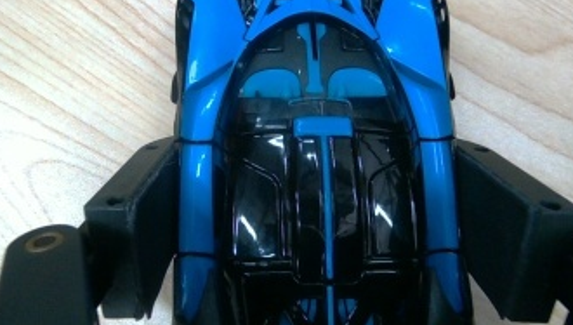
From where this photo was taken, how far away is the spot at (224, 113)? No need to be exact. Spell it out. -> eight centimetres
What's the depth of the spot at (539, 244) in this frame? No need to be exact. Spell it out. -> seven centimetres
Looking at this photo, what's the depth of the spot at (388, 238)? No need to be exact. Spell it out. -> eight centimetres
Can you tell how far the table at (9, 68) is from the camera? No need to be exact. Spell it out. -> eleven centimetres
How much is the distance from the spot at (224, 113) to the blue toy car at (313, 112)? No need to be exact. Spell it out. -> two centimetres
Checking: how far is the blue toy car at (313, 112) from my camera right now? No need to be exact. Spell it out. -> eight centimetres
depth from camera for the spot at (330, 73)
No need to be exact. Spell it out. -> eight centimetres
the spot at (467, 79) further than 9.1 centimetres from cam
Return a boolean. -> true
